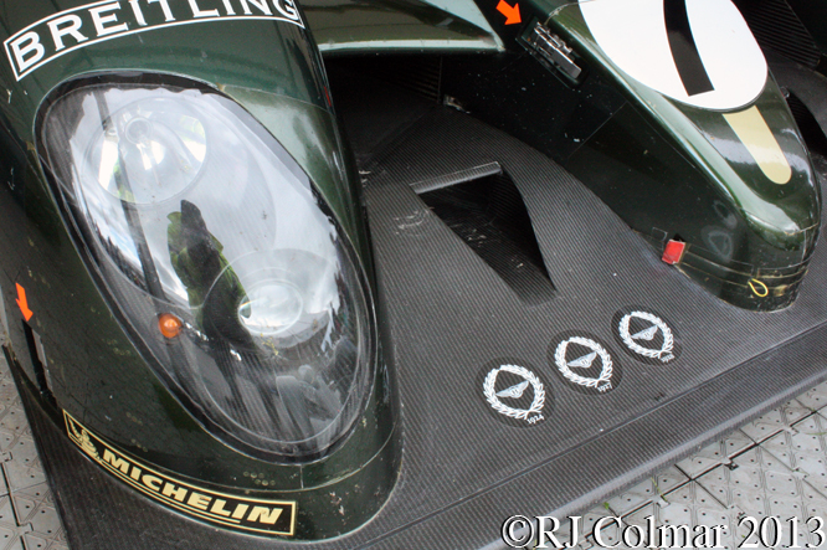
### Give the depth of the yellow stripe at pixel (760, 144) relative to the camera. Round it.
1.83 meters, roughly.

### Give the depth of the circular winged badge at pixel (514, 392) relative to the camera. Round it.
1.65 meters, roughly.

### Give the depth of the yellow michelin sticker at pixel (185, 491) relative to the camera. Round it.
1.42 meters, roughly.

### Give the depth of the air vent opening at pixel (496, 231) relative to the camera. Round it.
1.95 meters, roughly.

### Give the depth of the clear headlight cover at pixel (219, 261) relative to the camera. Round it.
1.38 meters, roughly.

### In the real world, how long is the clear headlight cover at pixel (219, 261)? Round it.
About 0.56 meters.

